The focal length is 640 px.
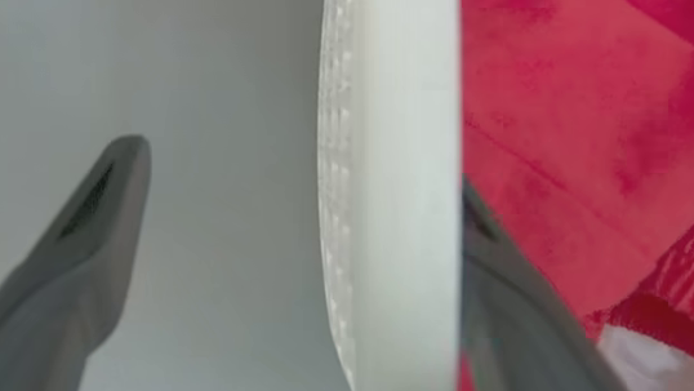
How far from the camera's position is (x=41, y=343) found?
0.228 feet

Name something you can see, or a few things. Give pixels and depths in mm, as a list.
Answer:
- clothes (631, 63): 151 mm

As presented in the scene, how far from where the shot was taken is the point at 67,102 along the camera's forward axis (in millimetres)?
210

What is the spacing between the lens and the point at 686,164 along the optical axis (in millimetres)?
147

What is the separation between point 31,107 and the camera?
208 mm

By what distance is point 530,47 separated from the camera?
0.149 metres

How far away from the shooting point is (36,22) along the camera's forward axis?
8.01 inches

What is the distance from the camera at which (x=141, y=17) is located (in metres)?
0.208
